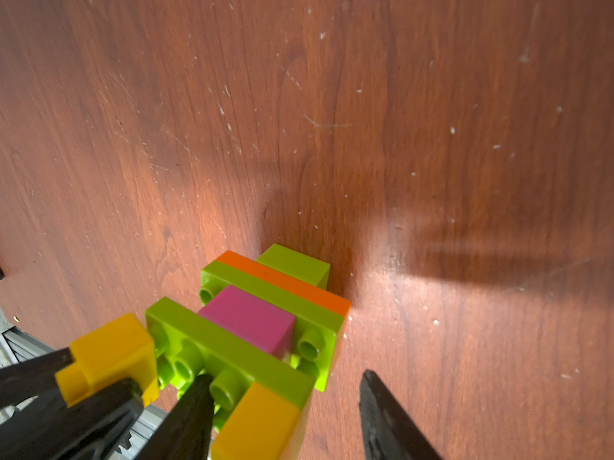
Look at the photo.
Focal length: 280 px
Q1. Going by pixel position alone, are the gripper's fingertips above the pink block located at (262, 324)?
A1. no

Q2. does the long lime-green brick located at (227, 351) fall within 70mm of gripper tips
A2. yes

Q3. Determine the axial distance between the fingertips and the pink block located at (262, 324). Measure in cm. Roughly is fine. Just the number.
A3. 1

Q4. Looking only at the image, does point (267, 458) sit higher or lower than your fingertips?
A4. lower

